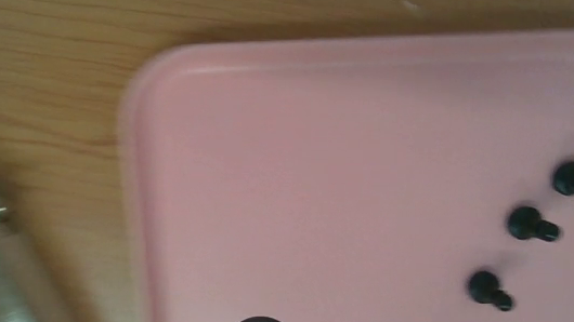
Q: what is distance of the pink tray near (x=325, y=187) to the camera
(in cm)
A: 19.5 centimetres.
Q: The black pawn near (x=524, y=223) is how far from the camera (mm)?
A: 191 millimetres.
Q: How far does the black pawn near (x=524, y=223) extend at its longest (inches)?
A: 0.8 inches, roughly.
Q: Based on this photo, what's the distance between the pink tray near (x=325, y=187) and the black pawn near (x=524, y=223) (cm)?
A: I'd say 9.2 centimetres.
